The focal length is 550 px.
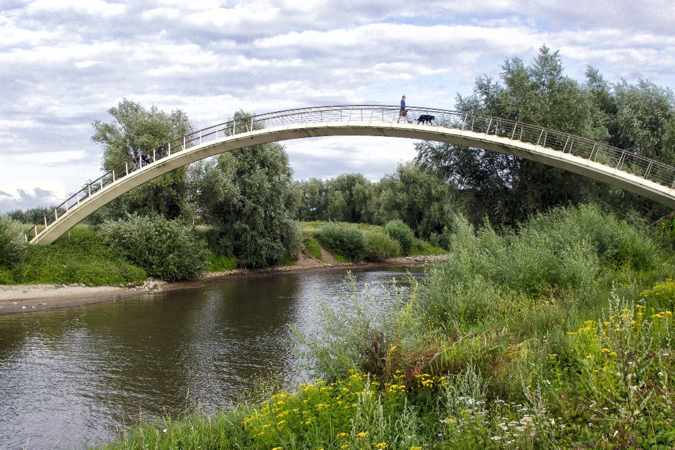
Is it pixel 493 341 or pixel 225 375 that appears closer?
pixel 493 341

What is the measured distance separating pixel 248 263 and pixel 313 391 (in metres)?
33.2

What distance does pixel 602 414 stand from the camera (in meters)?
4.92

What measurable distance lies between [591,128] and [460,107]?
21.4 ft

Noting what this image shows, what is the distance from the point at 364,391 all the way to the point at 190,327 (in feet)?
47.4

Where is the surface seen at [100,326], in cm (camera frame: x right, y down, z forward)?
(-861, 368, 1963)

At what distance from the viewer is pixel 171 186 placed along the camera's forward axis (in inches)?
1410

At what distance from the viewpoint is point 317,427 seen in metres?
6.08

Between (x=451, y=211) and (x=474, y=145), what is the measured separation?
835 cm

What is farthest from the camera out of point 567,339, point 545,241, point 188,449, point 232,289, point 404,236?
point 404,236

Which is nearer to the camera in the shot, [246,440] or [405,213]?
[246,440]

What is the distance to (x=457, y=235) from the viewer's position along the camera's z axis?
17.0m

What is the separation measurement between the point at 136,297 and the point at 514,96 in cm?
2144

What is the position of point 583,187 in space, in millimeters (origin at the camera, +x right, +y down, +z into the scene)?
(11989, -1793, 26861)

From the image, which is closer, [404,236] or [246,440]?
[246,440]

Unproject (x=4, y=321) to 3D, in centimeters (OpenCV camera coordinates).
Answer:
(-1275, 368, 2066)

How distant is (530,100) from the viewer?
1040 inches

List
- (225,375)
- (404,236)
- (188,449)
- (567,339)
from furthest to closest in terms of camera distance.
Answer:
(404,236) → (225,375) → (567,339) → (188,449)

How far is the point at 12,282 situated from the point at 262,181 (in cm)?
1776

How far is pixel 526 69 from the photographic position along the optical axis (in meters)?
27.5

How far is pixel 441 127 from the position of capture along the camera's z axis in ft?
83.4

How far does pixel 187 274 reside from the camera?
3335cm

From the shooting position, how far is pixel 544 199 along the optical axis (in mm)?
27671
